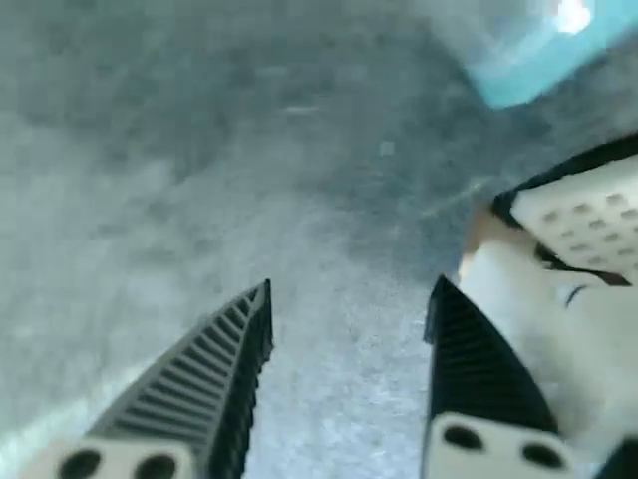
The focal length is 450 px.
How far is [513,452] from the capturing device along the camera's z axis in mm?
72

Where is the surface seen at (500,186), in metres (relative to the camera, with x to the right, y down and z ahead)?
(0.069, -0.021, 0.170)

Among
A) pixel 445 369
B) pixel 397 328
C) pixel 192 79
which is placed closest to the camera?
pixel 445 369

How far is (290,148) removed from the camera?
0.163 meters

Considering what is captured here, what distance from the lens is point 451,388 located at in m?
0.088

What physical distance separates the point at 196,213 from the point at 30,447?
6.05 inches

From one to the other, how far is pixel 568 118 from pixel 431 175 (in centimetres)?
5.1

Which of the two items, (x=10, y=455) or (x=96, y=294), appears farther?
(x=10, y=455)

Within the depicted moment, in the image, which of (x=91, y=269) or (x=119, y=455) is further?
(x=91, y=269)

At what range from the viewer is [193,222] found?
173 mm

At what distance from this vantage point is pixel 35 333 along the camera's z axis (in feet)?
0.627

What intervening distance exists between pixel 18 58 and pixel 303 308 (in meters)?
0.135

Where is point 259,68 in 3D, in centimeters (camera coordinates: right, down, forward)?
(-2.0, -5.9, 15.2)

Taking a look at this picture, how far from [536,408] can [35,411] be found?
218mm

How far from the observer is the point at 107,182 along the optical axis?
166 millimetres

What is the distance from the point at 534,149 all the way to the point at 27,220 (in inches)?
7.50

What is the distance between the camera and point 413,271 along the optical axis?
183mm

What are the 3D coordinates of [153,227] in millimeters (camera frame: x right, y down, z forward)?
(-63, -6, 173)

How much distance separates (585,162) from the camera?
0.549 feet

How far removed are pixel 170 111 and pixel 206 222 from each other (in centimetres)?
4.2

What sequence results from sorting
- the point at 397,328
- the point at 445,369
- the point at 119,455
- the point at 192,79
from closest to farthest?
1. the point at 119,455
2. the point at 445,369
3. the point at 192,79
4. the point at 397,328

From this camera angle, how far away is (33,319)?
188 mm
